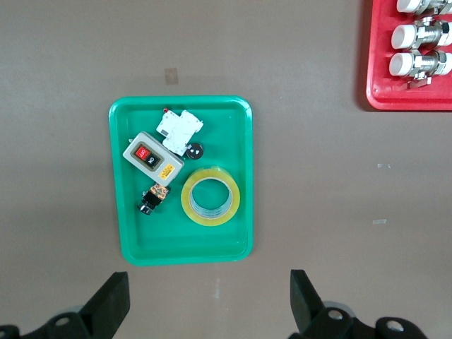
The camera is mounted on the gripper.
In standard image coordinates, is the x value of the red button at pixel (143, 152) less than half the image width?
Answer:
yes
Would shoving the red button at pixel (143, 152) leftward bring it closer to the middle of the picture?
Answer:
no
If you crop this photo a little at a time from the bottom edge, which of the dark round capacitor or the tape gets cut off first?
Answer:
the tape
